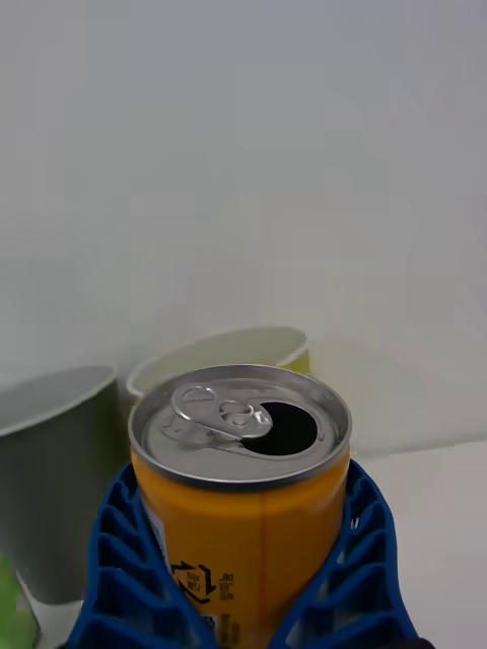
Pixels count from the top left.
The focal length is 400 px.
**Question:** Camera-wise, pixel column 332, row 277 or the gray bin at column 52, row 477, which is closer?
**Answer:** gray bin at column 52, row 477

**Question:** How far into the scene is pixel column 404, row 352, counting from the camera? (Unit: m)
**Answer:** 0.528

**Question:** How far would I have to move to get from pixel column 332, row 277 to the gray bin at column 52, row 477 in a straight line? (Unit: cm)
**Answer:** 39.0

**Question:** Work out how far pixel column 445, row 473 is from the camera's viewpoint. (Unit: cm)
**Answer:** 51.2

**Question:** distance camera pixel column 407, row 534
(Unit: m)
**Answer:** 0.435

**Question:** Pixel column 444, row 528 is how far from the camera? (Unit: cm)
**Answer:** 43.0

